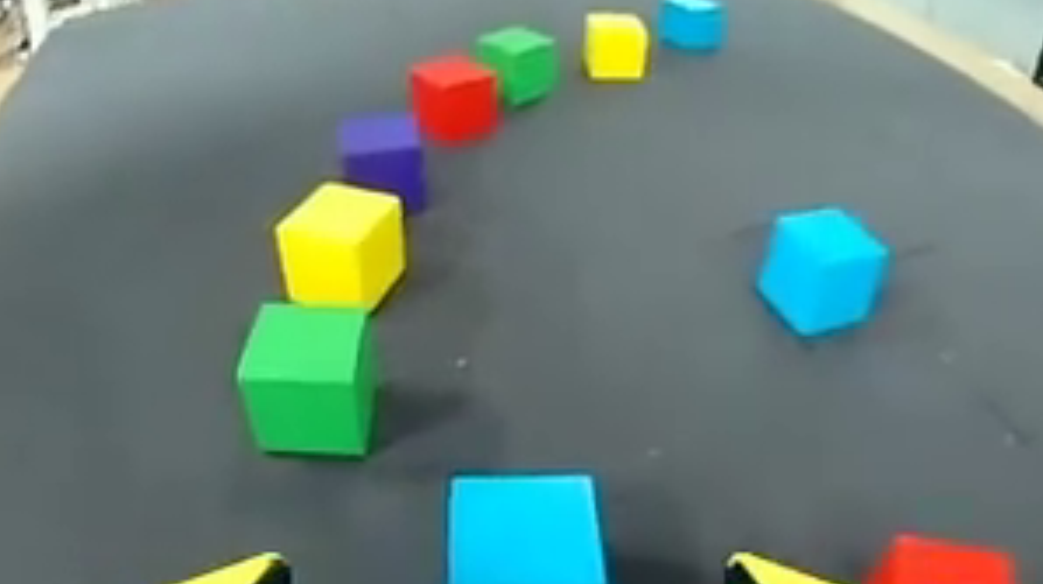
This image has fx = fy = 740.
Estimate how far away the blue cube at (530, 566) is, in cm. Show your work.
True size ≈ 2.9 cm
Edges: (449, 566), (603, 566)
Size in the image = 603 - 449 = 154 px
Depth = focal length · true size / size in the image = 740 · 2.9 / 154 = 13.9 cm
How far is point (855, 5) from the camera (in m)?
3.44
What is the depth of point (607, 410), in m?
0.21
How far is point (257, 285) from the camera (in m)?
0.25
